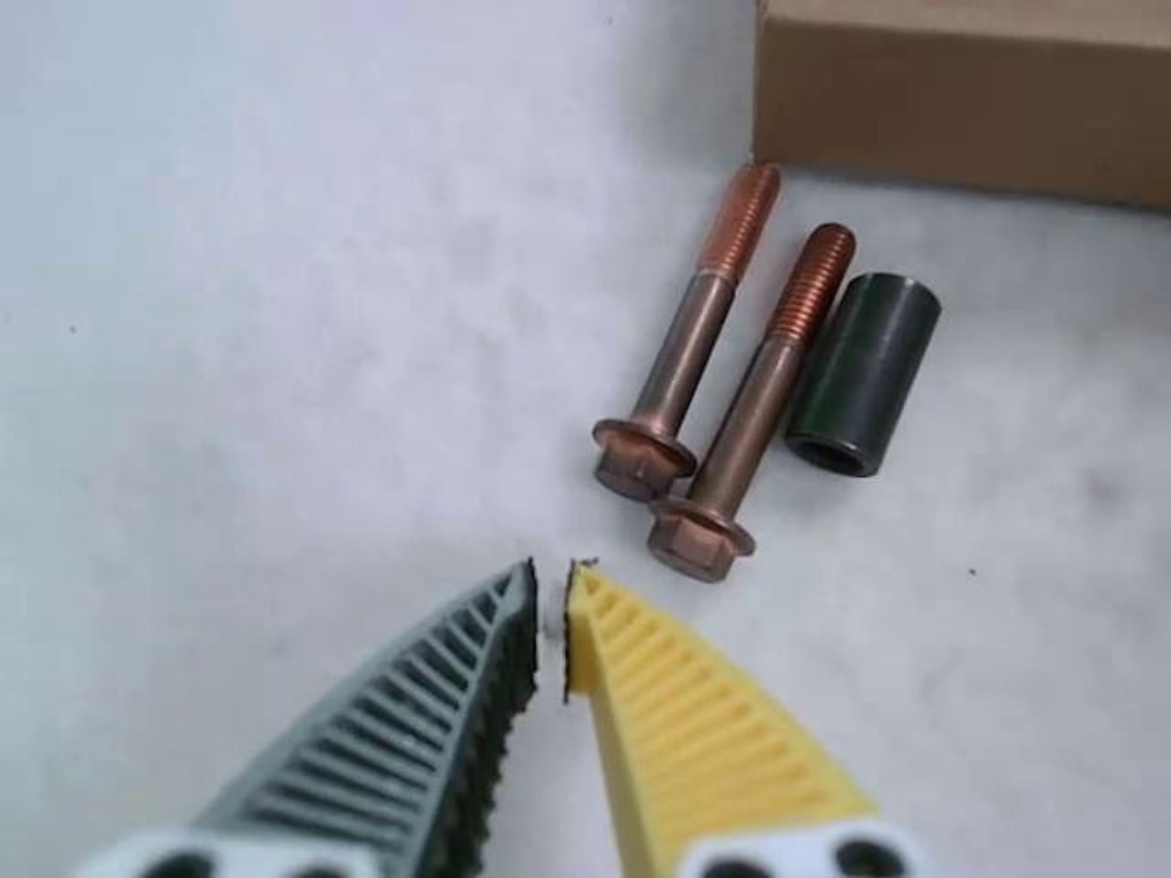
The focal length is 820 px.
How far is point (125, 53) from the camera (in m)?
0.221
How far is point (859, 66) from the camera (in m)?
0.147
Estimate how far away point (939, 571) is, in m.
0.149
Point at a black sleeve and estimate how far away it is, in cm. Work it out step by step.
Pixel: (866, 375)
Edges: (822, 466), (897, 274)
Apparent size = √((897 − 822)² + (466 − 274)²) = 206 px
True size ≈ 3.7 cm
Depth = focal length × true size / apparent size = 820 × 3.7 / 206 = 14.7 cm
